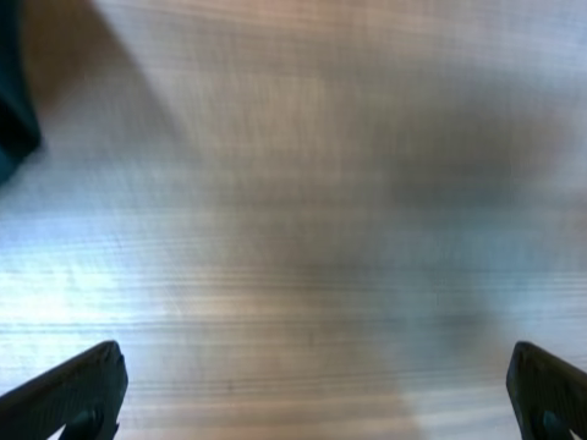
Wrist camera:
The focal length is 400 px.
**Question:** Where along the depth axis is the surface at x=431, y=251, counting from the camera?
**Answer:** 23.4 centimeters

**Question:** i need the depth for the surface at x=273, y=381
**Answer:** 24.7 centimeters

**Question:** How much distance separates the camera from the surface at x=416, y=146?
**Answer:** 20.8 centimeters

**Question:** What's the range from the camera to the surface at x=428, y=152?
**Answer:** 21.1 centimeters

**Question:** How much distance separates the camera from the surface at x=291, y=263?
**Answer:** 21.9 centimeters

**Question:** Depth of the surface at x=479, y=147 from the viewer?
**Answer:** 21.5 centimeters

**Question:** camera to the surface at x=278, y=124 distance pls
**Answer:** 19.1 centimeters

